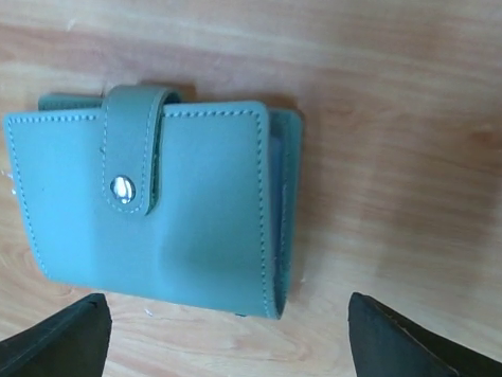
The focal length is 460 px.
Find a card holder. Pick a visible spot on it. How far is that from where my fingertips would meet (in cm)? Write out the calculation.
Where the fingertips would meet: at (210, 306), depth ≈ 14.9 cm
Card holder: at (156, 179), depth ≈ 15.4 cm
Ahead = object depth - fingertip depth = 15.4 - 14.9 = 0.5 cm
Right of the fingertips ≈ -1.8 cm
Down from the fingertips ≈ -4.2 cm
Total distance = √(ahead² + right² + down²) = √(0.5² + (-1.8)² + (-4.2)²) = 4.6 cm
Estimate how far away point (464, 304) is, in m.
0.154
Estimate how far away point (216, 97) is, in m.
0.155
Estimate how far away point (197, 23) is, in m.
0.147
